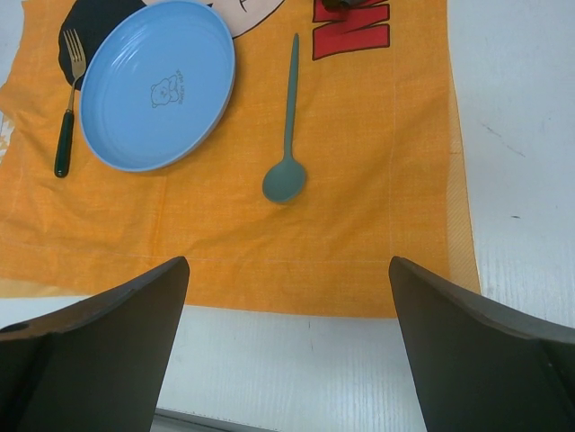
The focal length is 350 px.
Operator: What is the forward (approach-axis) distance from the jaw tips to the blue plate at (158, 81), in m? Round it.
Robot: About 0.29 m
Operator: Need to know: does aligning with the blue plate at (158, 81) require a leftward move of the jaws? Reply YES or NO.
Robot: YES
